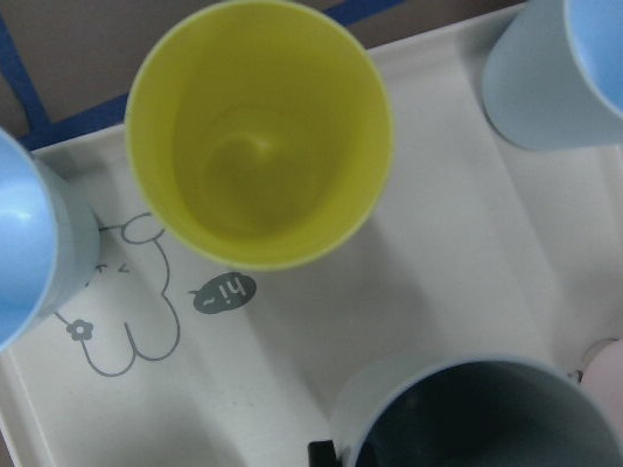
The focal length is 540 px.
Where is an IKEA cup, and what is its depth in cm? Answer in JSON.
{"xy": [259, 119], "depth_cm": 22.9}
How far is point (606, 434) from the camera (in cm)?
14.4
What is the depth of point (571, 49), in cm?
16.0
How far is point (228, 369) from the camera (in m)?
0.241
